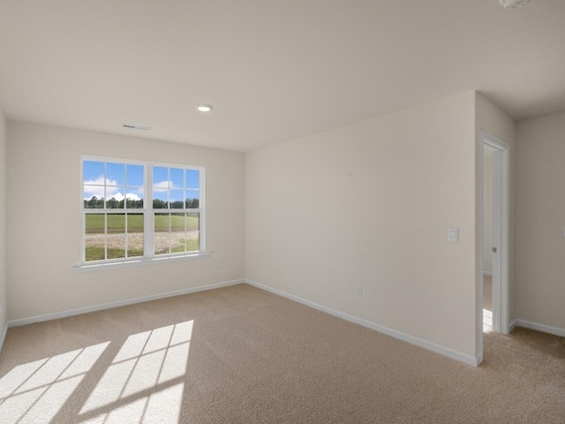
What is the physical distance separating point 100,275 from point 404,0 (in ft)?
14.7

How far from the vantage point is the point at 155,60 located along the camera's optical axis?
7.10 ft

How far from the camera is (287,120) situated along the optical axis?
12.2 ft

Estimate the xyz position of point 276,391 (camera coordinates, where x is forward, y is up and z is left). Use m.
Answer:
(2.36, -1.38, 0.05)

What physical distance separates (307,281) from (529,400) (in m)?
2.64

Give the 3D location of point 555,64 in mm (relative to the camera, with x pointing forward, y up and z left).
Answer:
(2325, 1073, -1973)

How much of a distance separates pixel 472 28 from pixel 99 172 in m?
4.41

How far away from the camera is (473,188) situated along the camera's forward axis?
9.30ft

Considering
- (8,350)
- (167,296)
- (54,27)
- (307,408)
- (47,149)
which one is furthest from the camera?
(167,296)

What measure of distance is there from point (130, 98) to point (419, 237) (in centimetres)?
319

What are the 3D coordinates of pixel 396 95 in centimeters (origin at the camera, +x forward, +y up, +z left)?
(293, 109, -106)

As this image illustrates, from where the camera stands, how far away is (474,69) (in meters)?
2.39

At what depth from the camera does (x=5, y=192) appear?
10.9 feet

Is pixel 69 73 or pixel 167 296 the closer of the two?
pixel 69 73

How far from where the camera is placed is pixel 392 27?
6.01 ft

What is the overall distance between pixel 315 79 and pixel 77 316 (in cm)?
403

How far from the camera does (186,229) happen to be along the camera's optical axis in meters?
5.10

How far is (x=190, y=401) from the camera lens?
2216 mm

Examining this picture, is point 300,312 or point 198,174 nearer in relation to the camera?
point 300,312

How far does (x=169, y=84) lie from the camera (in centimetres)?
260

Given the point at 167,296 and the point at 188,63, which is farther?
the point at 167,296

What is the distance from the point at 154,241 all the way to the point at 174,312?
3.93 ft

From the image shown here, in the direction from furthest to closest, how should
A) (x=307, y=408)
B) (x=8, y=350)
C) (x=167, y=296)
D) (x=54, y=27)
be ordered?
(x=167, y=296) > (x=8, y=350) > (x=307, y=408) > (x=54, y=27)
